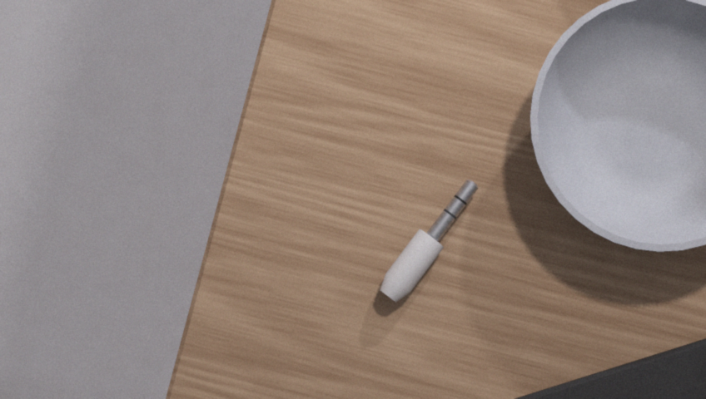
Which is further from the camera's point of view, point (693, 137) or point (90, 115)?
point (90, 115)

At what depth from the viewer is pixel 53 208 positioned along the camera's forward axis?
61.44 inches

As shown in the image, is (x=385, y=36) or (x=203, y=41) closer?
(x=385, y=36)

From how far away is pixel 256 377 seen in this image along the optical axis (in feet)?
2.52

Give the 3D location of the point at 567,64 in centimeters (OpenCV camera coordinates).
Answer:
(9.1, -5.8, 75.7)

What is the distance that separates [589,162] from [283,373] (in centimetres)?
16.1

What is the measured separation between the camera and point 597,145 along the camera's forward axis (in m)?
0.77

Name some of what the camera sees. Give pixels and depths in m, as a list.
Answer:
- plug (424, 248): 0.758 m

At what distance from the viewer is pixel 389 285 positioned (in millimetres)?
759

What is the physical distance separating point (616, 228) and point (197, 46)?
0.87 metres

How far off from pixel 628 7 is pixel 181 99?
0.86 m

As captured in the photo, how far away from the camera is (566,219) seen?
0.77 m

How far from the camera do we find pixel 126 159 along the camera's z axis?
1.56 metres

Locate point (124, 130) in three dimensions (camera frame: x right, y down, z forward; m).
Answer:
(-0.201, -0.060, 1.564)

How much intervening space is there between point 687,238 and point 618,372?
0.07 meters

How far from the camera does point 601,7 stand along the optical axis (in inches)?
29.34

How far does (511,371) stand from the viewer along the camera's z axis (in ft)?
2.52
